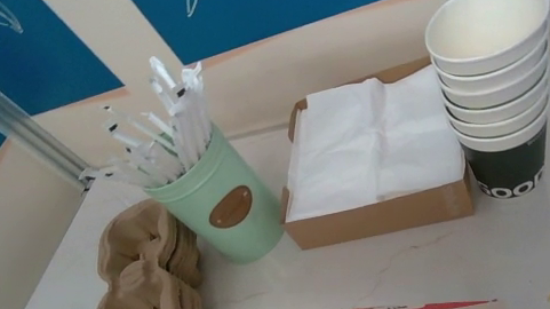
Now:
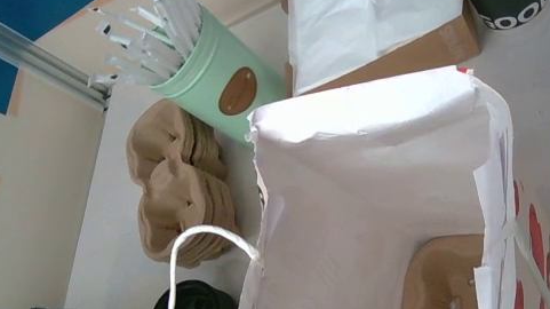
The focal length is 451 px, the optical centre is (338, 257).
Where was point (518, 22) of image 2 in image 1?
[513, 194]
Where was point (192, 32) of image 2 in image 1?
[199, 147]
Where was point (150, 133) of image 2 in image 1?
[129, 228]
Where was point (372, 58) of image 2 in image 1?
[370, 201]
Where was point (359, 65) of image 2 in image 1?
[357, 205]
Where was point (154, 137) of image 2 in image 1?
[133, 233]
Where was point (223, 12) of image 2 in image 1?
[228, 125]
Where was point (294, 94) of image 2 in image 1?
[287, 220]
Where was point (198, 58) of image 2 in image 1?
[199, 172]
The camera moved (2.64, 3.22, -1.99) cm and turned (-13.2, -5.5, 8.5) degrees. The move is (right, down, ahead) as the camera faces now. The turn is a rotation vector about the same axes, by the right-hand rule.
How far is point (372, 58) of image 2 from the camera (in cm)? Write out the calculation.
In image 1: (370, 201)
Lens distortion: small
Corrected for the turn = (370, 201) rotated by (13.2, 5.5, -8.5) degrees = (400, 82)
Parallax in x = 400 − 372 = 28 px
Pixels from centre = 400 − 338 = 62 px
Depth = (focal length × move right − pixels from centre × move ahead) / parallax = (451 × 2.64 − 62 × (-1.99)) / 28 = (1190.64 − (-123.38)) / 28 = 1314.02 / 28 = 46.9 cm
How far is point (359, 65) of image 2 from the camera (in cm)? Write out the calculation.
In image 1: (357, 205)
Lens distortion: small
Corrected for the turn = (357, 205) rotated by (13.2, 5.5, -8.5) degrees = (387, 88)
Parallax in x = 387 − 359 = 28 px
Pixels from centre = 387 − 338 = 49 px
Depth = (focal length × move right − pixels from centre × move ahead) / parallax = (451 × 2.64 − 49 × (-1.99)) / 28 = (1190.64 − (-97.51)) / 28 = 1288.15 / 28 = 46.0 cm
